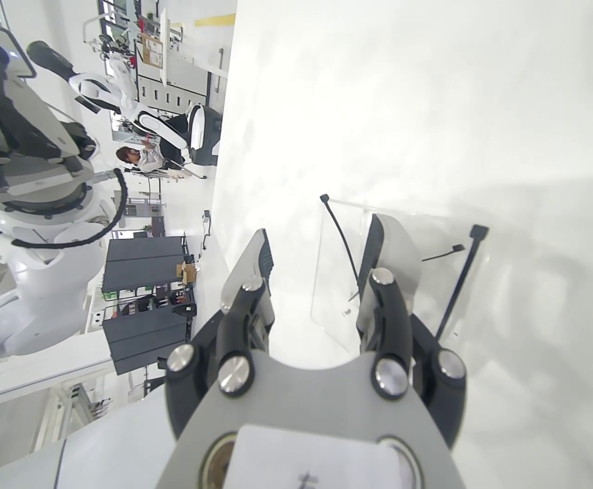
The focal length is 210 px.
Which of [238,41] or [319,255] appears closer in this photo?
[319,255]

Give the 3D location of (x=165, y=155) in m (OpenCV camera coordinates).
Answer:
(-2.087, -1.027, 2.879)

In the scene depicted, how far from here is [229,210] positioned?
0.426 m

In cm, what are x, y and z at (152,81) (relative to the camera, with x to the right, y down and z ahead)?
(-207.3, -189.1, 264.5)

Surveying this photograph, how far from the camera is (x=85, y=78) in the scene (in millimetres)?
1801

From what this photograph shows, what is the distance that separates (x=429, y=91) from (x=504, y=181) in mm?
72

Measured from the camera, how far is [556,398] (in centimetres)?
9.0

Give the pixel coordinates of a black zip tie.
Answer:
[341, 238]

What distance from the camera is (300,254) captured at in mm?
240

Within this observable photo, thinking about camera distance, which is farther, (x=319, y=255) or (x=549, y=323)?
(x=319, y=255)

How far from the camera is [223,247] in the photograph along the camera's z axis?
0.462m

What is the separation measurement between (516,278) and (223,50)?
11.207 feet

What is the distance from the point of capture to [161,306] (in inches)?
178.24

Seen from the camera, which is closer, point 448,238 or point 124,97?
point 448,238

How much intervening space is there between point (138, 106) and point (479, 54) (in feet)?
9.994

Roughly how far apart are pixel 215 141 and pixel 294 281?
110.61 inches

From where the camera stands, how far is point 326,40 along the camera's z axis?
200mm

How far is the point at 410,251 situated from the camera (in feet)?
0.279

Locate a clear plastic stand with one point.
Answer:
(331, 301)
